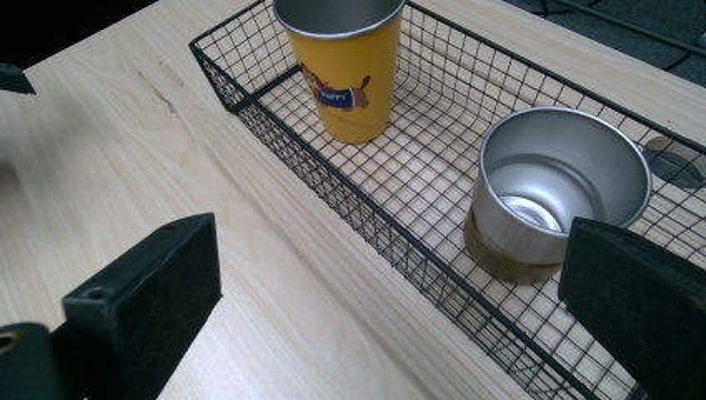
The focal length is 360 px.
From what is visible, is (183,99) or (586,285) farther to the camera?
(183,99)

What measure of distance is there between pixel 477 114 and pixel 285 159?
16.7 cm

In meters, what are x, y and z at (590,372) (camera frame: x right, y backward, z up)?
(0.136, -0.204, -0.098)

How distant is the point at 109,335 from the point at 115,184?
31.0 centimetres

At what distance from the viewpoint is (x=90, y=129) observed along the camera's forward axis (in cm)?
35.2

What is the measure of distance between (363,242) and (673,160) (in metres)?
0.242

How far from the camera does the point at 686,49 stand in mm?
1132

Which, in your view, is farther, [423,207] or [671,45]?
[671,45]

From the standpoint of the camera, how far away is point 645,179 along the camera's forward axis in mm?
166

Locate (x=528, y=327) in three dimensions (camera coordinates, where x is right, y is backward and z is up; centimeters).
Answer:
(10.8, -21.9, -7.7)

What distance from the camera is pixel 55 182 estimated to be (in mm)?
322

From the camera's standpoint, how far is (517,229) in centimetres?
17.1

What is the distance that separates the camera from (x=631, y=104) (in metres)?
0.296

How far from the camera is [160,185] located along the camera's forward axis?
0.307m

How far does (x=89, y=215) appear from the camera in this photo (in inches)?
11.80

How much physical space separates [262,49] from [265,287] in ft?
0.856

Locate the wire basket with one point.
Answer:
(350, 200)

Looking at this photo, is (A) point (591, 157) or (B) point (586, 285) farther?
(A) point (591, 157)
